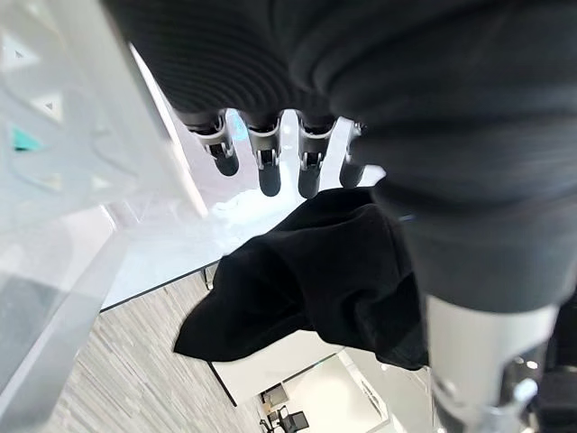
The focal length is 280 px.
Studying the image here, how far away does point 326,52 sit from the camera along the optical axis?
0.184ft

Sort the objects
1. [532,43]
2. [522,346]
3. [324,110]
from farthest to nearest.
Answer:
1. [324,110]
2. [522,346]
3. [532,43]

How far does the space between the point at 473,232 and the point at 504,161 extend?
1.4 centimetres

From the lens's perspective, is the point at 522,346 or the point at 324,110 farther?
the point at 324,110

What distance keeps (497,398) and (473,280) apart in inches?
1.50

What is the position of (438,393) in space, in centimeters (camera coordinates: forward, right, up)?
(8.7, 4.4, -5.0)

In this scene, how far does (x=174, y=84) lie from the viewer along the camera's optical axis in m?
0.078

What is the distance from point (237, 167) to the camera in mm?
173

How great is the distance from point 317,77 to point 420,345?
0.133 metres

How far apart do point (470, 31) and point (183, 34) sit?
0.056 m

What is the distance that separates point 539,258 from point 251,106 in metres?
0.082

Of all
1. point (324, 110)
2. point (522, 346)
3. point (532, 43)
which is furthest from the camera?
point (324, 110)

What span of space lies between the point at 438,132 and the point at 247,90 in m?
0.054

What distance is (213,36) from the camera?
0.062 metres

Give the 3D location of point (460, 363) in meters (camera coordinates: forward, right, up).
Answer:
(0.073, 0.042, -0.034)

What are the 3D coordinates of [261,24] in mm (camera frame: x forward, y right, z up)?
(59, -7, 43)

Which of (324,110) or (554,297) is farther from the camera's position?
(324,110)

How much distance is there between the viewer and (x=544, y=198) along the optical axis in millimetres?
52

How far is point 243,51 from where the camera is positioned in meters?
0.066

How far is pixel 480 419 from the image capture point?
0.079 metres

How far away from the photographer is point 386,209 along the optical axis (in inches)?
2.77

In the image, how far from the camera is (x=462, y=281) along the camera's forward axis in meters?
0.062
